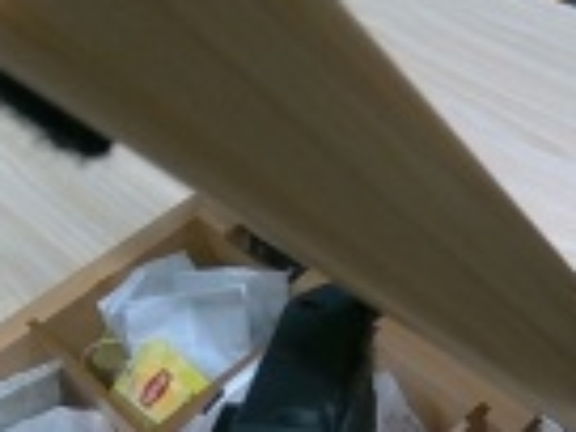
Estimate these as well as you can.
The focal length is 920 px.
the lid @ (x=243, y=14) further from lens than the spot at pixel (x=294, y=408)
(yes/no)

No.

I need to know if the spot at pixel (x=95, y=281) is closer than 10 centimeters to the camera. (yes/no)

No.

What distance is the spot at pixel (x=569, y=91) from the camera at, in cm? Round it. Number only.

48

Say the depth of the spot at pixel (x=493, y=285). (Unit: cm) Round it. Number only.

7

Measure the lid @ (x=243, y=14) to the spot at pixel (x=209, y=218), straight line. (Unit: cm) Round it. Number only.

29

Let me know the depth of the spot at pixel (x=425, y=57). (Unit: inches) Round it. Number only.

21

